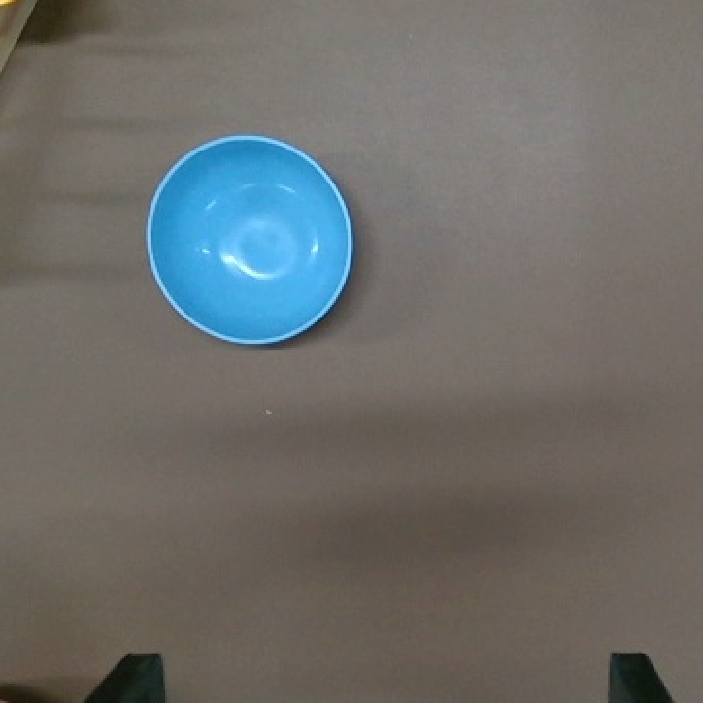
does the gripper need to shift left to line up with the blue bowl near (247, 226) yes
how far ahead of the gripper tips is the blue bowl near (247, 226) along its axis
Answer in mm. 384
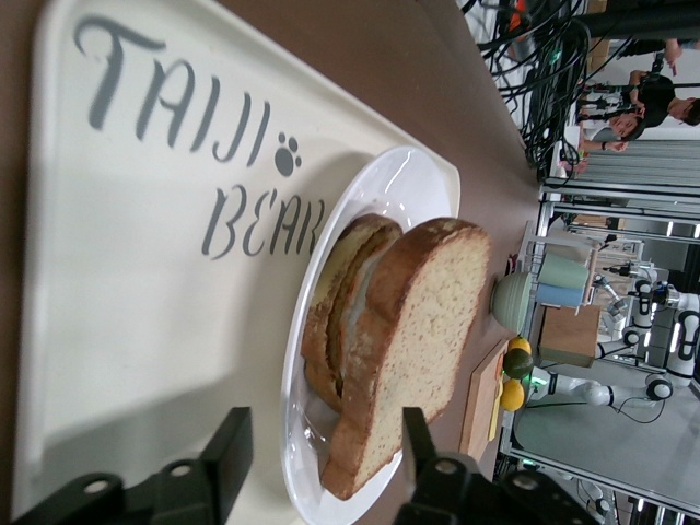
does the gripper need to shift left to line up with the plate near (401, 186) no
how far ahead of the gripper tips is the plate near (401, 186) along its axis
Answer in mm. 123
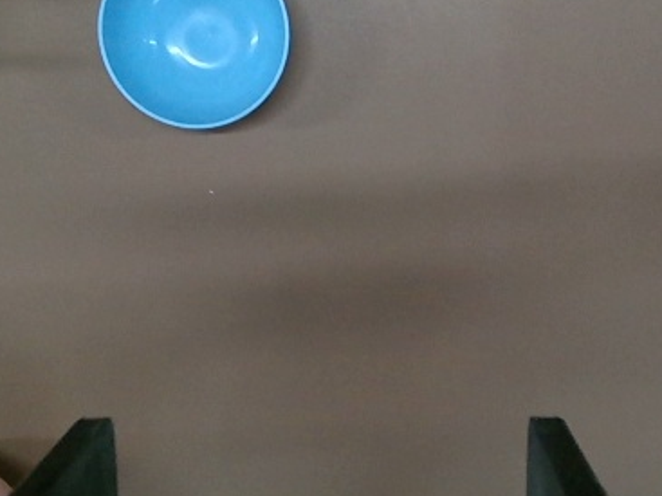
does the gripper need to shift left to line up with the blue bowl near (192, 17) yes
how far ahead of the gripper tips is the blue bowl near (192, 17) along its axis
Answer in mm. 382
